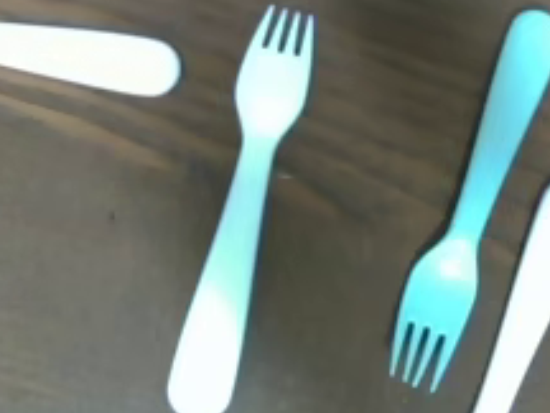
| the spot at pixel (398, 80) / the spot at pixel (406, 1) distance (cm) | 3.4 |
| the spot at pixel (189, 381) range from camera (cm) | 29.2 |
| 3D dist the spot at pixel (105, 246) to the spot at pixel (189, 381) (cm) | 5.8 |
| the spot at pixel (110, 307) camera distance (cm) | 30.1 |
